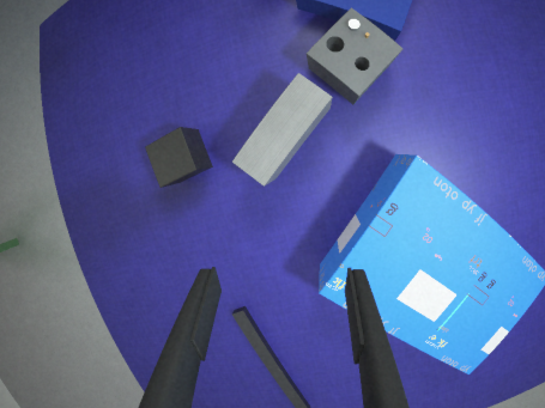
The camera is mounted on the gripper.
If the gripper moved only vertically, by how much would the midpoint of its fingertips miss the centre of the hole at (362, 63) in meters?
0.17
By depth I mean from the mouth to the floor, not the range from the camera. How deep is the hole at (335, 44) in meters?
0.02
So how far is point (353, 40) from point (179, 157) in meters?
0.23
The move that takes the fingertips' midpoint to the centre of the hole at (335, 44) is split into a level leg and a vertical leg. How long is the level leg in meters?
0.18
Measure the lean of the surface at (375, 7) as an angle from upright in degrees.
90
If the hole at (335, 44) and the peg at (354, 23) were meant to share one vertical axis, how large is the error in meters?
0.03
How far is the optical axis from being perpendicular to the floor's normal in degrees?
76
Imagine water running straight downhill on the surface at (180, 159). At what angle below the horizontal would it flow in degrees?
0
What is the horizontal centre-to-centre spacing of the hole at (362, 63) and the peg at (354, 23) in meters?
0.04
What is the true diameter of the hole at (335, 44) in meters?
0.02
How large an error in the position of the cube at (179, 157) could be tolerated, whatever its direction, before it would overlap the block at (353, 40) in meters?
0.16
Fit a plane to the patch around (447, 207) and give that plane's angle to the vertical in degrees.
90
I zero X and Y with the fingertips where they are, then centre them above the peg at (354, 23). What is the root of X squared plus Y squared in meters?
0.21
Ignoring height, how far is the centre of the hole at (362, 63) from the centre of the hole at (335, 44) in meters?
0.03
